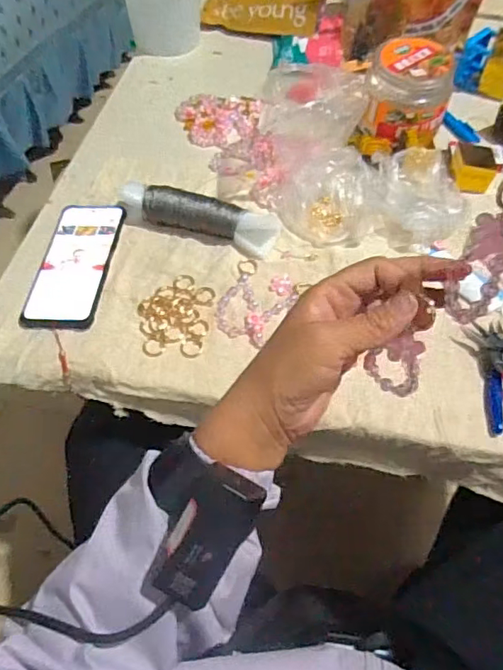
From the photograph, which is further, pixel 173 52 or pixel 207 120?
pixel 173 52

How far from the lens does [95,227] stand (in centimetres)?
58.6

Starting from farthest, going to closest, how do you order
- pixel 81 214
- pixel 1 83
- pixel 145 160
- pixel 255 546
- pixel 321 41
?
pixel 1 83 > pixel 321 41 > pixel 145 160 > pixel 81 214 > pixel 255 546

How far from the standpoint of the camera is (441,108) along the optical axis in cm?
65.2

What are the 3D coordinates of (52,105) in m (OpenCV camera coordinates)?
(-0.494, -0.571, 1.298)

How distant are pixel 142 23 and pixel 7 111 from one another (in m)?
0.53

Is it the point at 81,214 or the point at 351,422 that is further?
the point at 81,214

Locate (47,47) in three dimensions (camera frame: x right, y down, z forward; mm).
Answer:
(-486, -687, 1246)

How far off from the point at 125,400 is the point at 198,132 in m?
0.39

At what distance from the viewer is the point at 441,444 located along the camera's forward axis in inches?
18.82

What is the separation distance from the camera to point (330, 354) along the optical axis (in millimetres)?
293

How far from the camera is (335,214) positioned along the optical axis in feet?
2.00

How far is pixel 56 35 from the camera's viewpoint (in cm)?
126.8

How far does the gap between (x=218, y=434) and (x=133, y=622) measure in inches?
4.24

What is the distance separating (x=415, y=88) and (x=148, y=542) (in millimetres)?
591

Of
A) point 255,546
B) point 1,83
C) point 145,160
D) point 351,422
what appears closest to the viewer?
point 255,546

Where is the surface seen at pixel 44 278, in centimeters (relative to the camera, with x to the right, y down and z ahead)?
(-21.9, -6.0, 55.4)

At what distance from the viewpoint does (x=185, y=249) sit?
1.939ft

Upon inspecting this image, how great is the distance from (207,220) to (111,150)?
20.6 centimetres

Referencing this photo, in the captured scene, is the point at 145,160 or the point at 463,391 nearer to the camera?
the point at 463,391

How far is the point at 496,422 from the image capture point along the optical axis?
482mm

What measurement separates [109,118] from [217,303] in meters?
0.36

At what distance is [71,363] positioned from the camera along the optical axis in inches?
20.18
